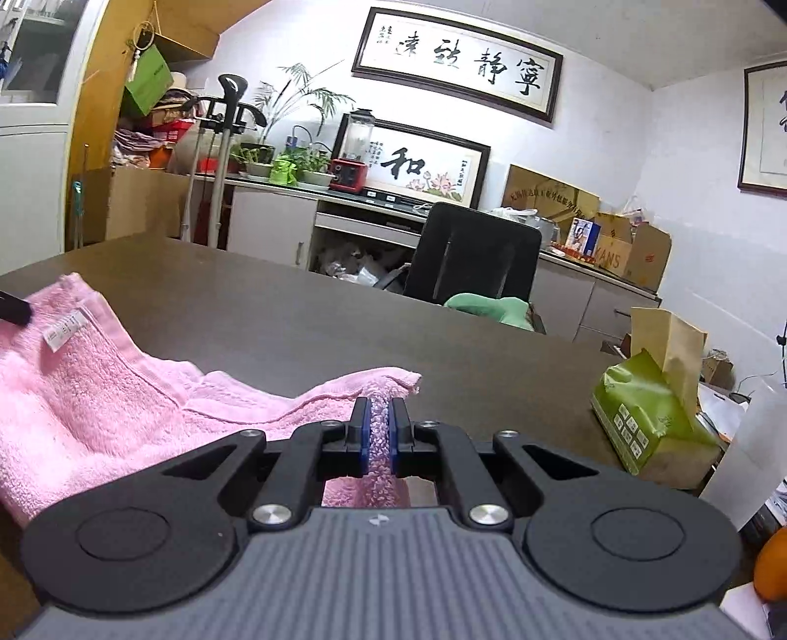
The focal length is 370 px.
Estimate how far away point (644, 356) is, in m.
0.321
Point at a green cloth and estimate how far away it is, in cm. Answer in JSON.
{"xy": [512, 312], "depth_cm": 117.8}
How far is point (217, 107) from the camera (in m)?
1.259
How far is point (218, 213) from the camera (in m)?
1.443
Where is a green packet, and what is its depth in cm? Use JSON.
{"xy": [662, 445], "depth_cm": 23.1}
